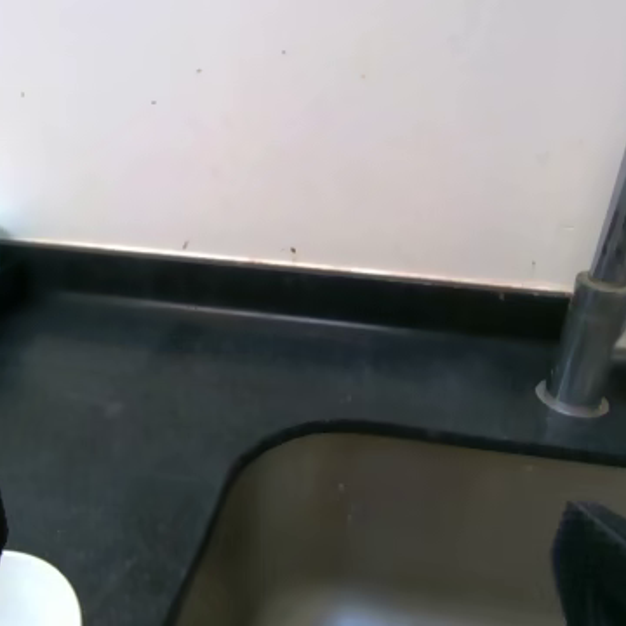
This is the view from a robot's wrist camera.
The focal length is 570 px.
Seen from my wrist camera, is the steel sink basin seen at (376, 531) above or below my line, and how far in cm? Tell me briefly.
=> Just 23.4 cm down.
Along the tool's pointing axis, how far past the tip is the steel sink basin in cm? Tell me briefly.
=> 19.8 cm ahead.
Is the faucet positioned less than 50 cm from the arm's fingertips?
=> Yes.
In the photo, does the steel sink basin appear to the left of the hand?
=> No.
